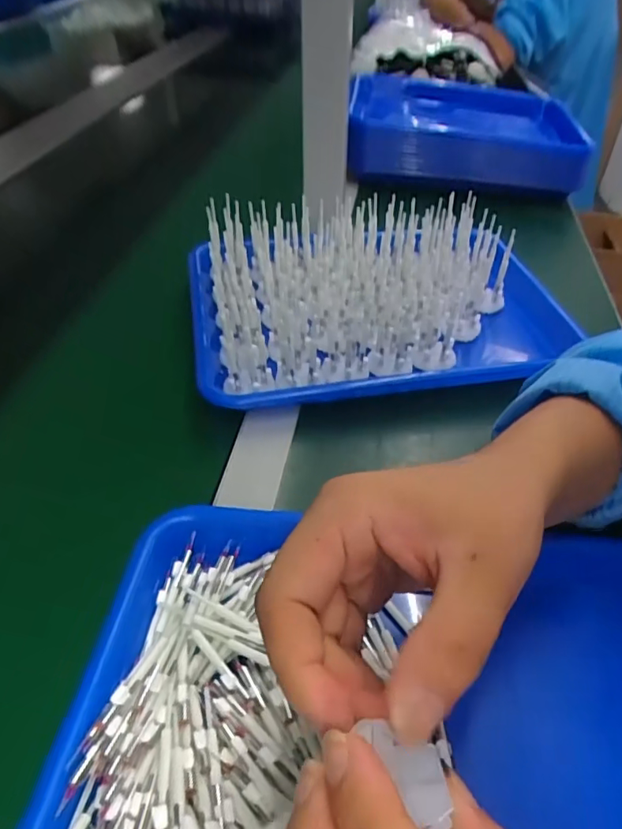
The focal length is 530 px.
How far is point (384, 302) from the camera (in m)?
0.443
